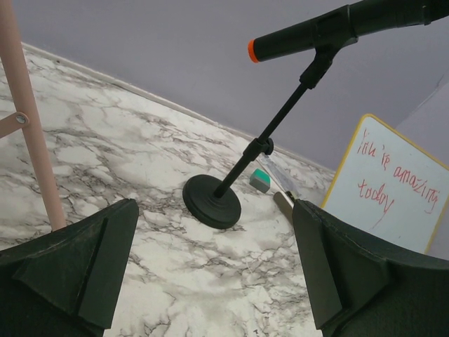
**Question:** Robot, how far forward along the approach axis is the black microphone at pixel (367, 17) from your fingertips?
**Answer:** 23.2 cm.

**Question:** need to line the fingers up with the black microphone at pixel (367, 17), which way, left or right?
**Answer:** Right.

